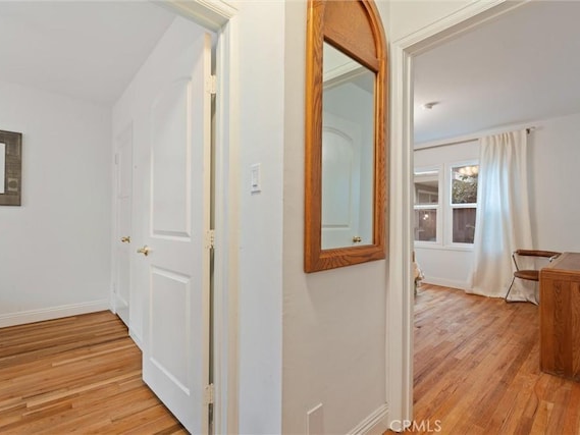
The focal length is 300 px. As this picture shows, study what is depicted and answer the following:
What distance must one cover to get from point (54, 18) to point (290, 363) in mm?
2580

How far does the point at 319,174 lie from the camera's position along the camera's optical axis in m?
1.20

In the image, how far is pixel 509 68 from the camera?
272cm

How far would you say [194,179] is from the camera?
1476 mm

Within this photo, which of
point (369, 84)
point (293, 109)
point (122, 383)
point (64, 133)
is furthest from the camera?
point (64, 133)

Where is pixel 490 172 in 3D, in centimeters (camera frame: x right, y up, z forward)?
(284, 63, 430)

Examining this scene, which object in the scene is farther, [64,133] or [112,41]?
[64,133]

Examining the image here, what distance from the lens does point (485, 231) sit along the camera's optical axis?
437cm

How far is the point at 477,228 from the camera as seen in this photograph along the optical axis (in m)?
4.42

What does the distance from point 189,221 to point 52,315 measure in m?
2.76

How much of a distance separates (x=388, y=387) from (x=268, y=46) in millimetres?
1714

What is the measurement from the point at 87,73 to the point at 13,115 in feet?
3.07

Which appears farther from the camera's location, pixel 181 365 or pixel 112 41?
pixel 112 41

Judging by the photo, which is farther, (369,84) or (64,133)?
(64,133)

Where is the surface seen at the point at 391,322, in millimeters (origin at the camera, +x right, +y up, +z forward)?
(525, -542, 1558)

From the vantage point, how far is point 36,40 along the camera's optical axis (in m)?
2.22

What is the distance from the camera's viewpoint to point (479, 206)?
441 centimetres

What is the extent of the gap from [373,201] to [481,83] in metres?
2.46

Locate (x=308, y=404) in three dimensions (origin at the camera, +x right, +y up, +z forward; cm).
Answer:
(7, -73, 117)

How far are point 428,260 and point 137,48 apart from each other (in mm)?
4948

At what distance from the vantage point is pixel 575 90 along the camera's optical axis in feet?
10.3

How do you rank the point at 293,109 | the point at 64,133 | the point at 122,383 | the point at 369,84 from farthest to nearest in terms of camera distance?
the point at 64,133
the point at 122,383
the point at 369,84
the point at 293,109

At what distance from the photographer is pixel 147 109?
216 cm
